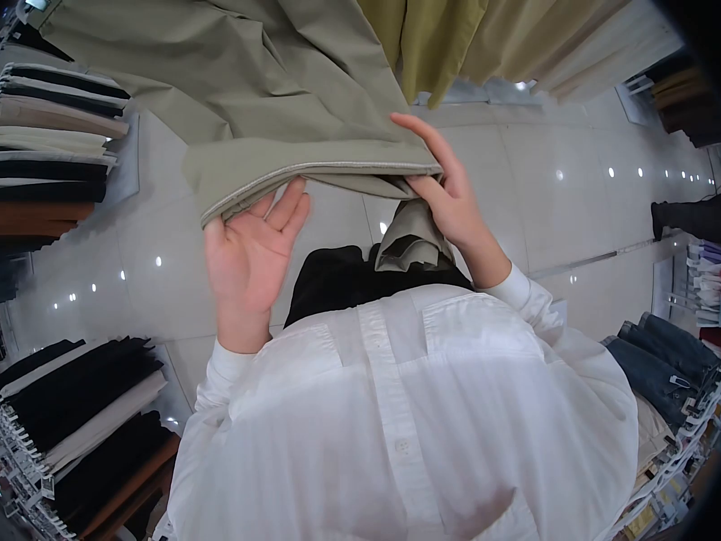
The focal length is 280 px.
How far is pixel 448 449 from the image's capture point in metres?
0.136

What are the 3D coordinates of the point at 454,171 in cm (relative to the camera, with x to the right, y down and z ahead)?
(8.3, -8.7, 22.3)

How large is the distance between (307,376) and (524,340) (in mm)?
165

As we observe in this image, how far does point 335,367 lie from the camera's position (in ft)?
0.608

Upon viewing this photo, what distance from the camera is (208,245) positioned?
0.662 feet

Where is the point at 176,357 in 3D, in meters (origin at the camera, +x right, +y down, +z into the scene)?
(-1.245, 0.587, 1.512)

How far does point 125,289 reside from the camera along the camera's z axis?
1569 millimetres

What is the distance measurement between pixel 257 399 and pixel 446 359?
0.139 metres

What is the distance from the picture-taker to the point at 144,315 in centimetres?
161.5

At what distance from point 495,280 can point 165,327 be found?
1982mm

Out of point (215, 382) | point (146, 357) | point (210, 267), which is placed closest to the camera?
point (210, 267)

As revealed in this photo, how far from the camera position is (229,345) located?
25.3 cm

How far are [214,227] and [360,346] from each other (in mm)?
150

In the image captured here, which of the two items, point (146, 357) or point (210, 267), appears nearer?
point (210, 267)

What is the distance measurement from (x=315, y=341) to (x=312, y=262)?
1.955 feet

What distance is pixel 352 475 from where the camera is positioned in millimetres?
135

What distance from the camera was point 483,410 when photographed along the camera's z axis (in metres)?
0.146

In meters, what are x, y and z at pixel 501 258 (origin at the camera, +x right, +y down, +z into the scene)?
(0.152, -0.014, 0.271)

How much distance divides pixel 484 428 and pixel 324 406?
0.106 metres

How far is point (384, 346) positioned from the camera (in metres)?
0.204

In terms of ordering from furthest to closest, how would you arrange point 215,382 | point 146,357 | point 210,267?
point 146,357 > point 215,382 > point 210,267

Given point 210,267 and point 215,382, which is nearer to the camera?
point 210,267
